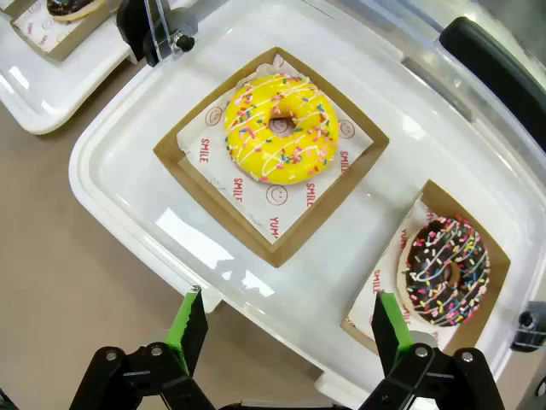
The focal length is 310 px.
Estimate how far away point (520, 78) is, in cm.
6.6
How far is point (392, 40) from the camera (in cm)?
27.7
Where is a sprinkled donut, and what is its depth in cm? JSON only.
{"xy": [442, 277], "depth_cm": 21.4}
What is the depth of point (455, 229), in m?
0.22
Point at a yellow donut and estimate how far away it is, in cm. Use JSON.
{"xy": [274, 158], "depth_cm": 22.0}
